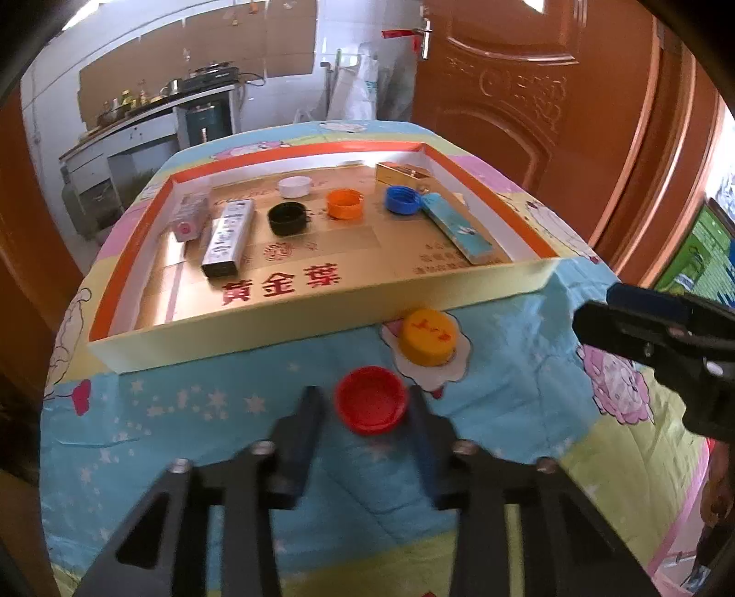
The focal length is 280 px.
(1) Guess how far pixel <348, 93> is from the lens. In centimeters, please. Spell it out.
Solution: One hundred six centimetres
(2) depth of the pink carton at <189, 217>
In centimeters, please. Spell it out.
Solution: Seventeen centimetres
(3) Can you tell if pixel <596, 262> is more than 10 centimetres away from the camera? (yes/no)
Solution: Yes
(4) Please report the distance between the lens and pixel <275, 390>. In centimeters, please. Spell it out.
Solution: Thirteen centimetres
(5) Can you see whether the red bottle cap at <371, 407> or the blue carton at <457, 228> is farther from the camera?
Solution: The blue carton
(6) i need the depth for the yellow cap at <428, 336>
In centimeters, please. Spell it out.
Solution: Fourteen centimetres
